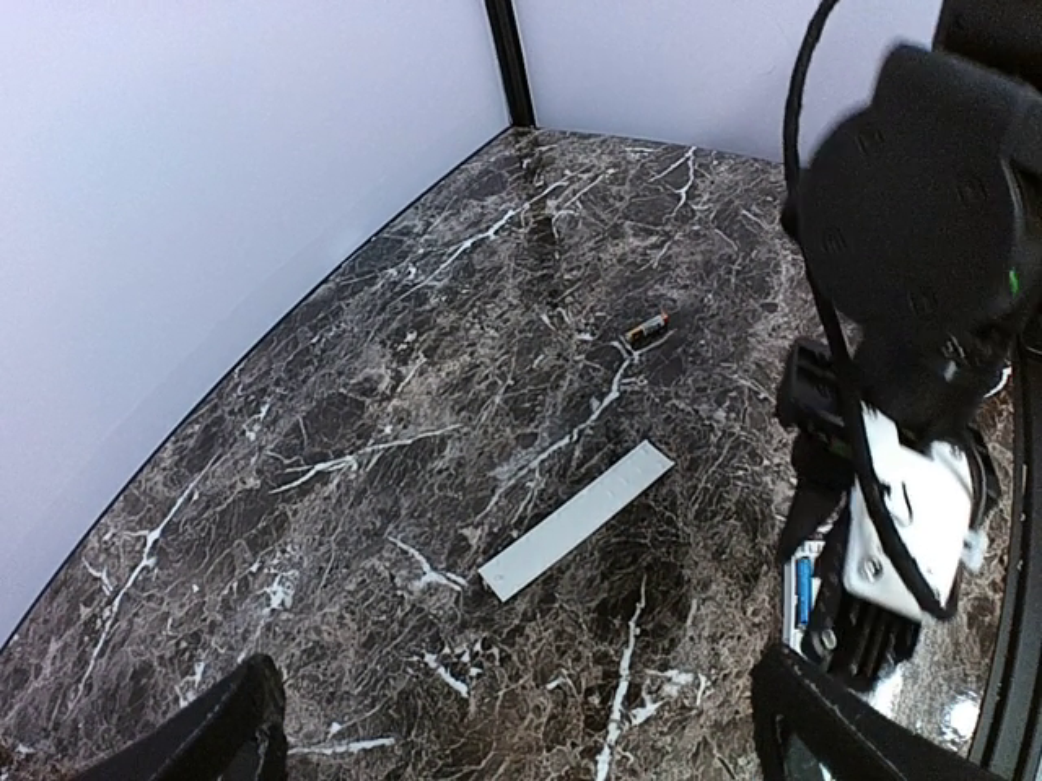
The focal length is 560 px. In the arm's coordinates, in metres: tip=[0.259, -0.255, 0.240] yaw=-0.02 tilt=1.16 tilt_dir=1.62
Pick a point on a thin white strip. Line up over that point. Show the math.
Thin white strip: pixel (591, 508)
Spot straight below the gripper: (590, 766)
Offset right in the picture ≈ 0.013 m
Offset up in the picture ≈ 0.167 m
Picture right, in the arm's axes = (cos(yaw), sin(yaw)) = (cos(-0.02), sin(-0.02)) = (1.000, -0.020)
Picture up, in the arm's axes = (-sin(yaw), cos(yaw)) = (0.020, 1.000)
Move = offset right · picture right + offset up · picture up = 0.013 · (1.000, -0.020) + 0.167 · (0.020, 1.000) = (0.016, 0.167) m
New position = tip + move = (0.259, -0.255) + (0.016, 0.167) = (0.275, -0.088) m
Distance to move = √(0.016² + 0.167²) = 0.168 m
Already lined up (within 0.02 m)? 0.168 ≥ 0.02, so no
